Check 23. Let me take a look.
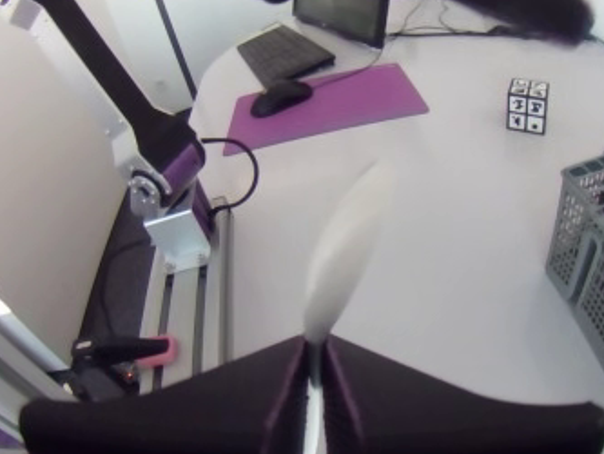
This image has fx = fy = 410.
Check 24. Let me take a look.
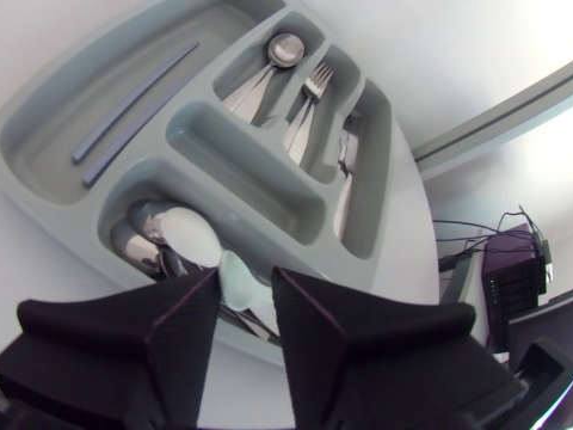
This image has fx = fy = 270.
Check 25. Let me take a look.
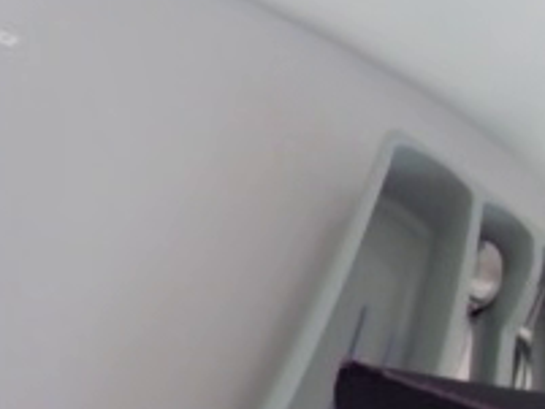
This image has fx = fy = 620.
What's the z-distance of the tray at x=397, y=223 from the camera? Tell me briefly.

About 49.6cm from the camera.

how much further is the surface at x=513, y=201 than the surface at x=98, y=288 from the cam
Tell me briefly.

It's 28.5cm deeper.

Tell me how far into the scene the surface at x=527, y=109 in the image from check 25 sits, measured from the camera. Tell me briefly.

The surface at x=527, y=109 in the image from check 25 sits about 70.4cm away.

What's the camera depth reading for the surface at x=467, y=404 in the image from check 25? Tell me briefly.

I'd estimate 7.0cm.

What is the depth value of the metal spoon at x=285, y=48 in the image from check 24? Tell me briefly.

Its depth is about 28.6cm.

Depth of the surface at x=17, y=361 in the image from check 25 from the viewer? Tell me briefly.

About 28.3cm from the camera.

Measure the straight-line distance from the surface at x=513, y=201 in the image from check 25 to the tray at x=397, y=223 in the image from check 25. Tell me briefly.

It's about 20.0cm.

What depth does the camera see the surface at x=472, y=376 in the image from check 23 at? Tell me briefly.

Estimated at 30.4cm.

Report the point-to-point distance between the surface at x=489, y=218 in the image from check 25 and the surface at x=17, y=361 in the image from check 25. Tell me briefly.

Close to 36.6cm.

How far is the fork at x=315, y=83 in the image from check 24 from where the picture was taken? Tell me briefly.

Somewhere near 30.8cm.

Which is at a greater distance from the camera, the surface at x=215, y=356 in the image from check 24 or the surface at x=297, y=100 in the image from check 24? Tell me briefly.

I think the surface at x=297, y=100 in the image from check 24.

